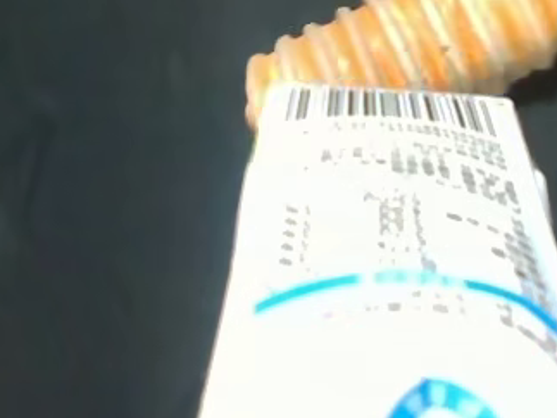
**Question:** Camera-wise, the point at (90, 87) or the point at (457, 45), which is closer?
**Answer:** the point at (457, 45)

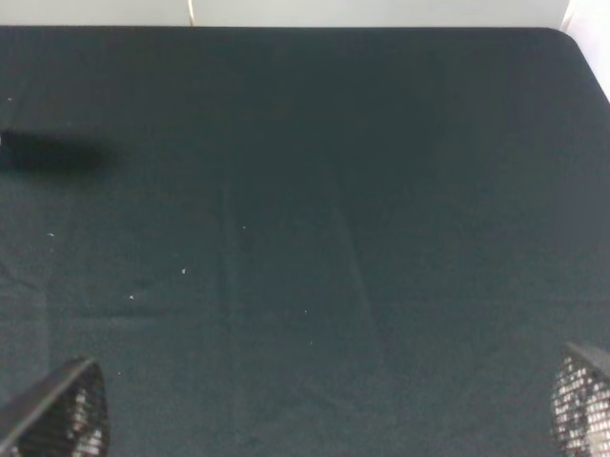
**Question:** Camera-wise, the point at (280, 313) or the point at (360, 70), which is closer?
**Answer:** the point at (280, 313)

